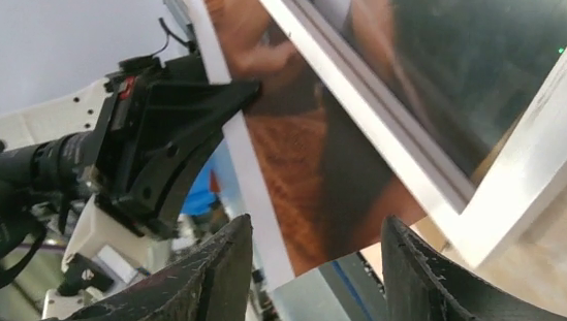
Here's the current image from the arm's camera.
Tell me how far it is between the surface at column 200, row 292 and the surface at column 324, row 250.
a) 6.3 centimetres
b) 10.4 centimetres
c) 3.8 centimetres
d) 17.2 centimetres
d
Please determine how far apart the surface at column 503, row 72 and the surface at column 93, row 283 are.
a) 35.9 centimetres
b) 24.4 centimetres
b
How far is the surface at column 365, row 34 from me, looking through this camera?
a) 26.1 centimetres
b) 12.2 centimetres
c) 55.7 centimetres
a
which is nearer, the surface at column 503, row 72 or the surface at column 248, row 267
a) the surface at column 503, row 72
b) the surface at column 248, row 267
b
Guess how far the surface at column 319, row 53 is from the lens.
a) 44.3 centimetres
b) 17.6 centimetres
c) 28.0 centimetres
c
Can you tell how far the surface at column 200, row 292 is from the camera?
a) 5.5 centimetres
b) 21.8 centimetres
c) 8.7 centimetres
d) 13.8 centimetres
c
